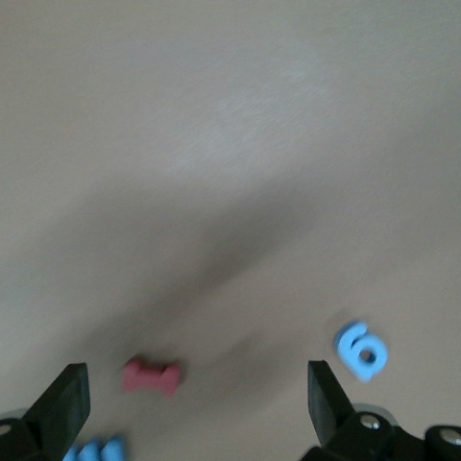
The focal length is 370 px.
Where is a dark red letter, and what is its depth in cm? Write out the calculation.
Pixel: (152, 376)
Edge pixels: (123, 374), (180, 380)
Size in pixels = √((180 − 123)² + (380 − 374)²) = 57 px
Physical size ≈ 3.3 cm
Distance = focal length × physical size / size in pixels = 370 × 3.3 / 57 = 21.4 cm
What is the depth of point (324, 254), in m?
0.223
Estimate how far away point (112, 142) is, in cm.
20.9
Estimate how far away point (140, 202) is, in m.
0.214
